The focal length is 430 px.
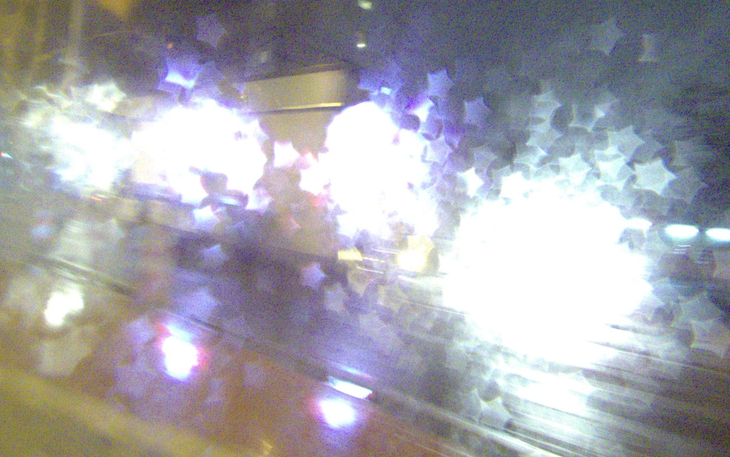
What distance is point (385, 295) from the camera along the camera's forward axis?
7953 millimetres

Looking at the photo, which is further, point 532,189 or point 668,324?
point 532,189

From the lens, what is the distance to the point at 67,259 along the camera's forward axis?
767 centimetres

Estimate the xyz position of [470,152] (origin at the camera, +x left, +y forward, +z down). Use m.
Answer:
(-3.71, 15.25, -2.58)

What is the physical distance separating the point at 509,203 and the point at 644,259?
2069 cm

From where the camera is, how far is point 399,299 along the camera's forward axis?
25.3 feet

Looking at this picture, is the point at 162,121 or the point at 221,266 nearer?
the point at 221,266

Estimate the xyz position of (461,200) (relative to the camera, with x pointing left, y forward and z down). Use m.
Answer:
(-3.43, 15.37, -0.97)

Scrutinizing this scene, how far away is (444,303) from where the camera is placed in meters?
7.90

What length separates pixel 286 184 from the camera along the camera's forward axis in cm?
1041

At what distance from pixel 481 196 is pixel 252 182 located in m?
9.27

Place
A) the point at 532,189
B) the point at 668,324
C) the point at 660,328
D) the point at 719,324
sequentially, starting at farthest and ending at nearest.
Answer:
the point at 532,189 → the point at 719,324 → the point at 668,324 → the point at 660,328

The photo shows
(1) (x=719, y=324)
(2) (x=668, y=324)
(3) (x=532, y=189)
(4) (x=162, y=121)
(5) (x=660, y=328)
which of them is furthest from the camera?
(3) (x=532, y=189)

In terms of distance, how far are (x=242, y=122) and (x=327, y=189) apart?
3589 millimetres

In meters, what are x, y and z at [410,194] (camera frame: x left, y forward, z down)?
(-1.32, 12.56, -0.95)

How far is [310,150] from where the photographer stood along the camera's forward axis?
1001cm

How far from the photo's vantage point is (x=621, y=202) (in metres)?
69.7

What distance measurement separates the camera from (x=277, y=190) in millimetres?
10626

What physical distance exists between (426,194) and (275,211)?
493 centimetres

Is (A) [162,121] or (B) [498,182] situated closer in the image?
(A) [162,121]

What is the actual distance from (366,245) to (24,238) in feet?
23.8

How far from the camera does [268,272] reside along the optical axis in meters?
8.85

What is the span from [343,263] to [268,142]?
3519 millimetres
